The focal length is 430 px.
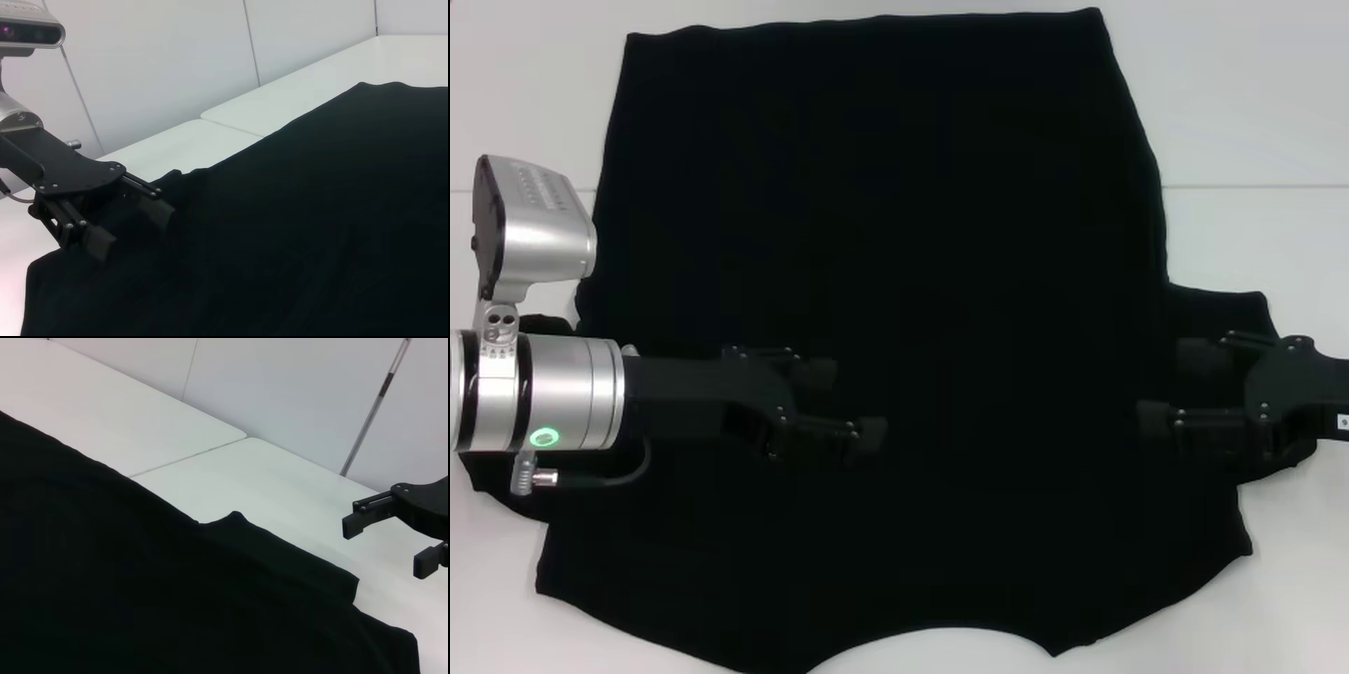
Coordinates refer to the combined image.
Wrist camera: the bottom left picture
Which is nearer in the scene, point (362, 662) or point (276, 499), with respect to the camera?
point (362, 662)

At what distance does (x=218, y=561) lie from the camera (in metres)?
0.430

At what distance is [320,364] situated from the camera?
77.7 cm

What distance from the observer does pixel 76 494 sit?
0.464 metres

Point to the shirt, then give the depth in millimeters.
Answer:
(140, 584), 371 millimeters

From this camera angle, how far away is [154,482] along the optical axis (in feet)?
1.825

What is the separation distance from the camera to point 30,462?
494 millimetres

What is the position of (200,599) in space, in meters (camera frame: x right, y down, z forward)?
(-0.016, 0.080, 0.376)

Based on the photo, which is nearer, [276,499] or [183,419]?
[276,499]

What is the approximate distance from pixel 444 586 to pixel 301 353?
0.474 meters

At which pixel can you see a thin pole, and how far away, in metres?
(385, 386), 0.741 metres

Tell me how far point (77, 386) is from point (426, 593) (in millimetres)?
664

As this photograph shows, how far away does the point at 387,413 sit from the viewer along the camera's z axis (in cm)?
75.5

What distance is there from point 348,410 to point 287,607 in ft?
1.648

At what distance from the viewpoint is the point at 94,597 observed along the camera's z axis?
34.3 centimetres

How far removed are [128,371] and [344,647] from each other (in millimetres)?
798

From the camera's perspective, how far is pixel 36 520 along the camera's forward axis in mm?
408

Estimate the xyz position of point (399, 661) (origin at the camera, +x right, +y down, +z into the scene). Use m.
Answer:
(0.159, 0.135, 0.380)

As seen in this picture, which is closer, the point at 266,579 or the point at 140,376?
the point at 266,579
